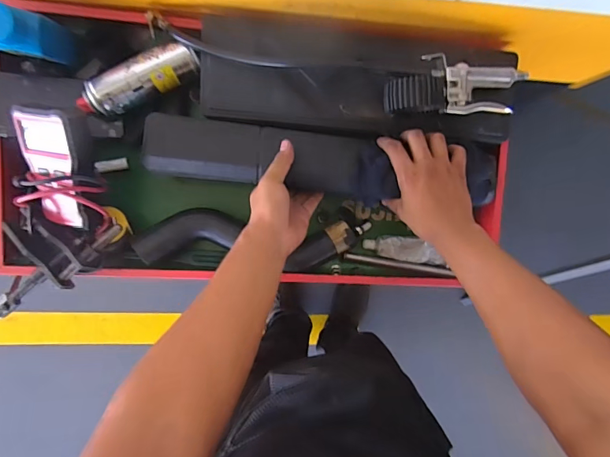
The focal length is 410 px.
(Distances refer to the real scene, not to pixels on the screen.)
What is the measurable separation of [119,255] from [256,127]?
27.1 cm

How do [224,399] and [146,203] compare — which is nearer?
[224,399]

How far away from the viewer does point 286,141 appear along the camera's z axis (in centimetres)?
53.2

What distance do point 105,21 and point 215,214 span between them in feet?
0.925

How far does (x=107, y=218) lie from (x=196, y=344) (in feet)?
0.894

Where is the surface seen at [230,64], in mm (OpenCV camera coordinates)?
(-92, -205, 534)

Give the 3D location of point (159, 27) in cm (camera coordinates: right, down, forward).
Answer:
(-18.0, -24.9, 54.0)

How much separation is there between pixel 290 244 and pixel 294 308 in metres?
0.768

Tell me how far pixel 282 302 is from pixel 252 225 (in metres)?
0.774

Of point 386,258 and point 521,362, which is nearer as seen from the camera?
point 521,362

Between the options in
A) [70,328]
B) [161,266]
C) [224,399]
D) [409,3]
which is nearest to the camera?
[224,399]

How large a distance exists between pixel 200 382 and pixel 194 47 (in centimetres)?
40.7

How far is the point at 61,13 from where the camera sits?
55.0 centimetres

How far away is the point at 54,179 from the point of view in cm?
51.6

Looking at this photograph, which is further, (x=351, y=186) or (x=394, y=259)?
(x=394, y=259)

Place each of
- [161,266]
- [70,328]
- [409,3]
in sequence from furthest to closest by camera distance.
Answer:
[70,328]
[161,266]
[409,3]

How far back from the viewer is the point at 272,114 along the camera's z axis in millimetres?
551

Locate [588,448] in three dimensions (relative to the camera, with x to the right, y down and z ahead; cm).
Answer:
(21.7, 16.8, 29.1)

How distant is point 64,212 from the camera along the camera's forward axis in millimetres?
557

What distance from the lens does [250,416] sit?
0.494m

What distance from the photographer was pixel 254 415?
1.607 ft

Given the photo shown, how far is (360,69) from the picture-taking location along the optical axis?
1.824 feet

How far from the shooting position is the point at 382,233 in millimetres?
630
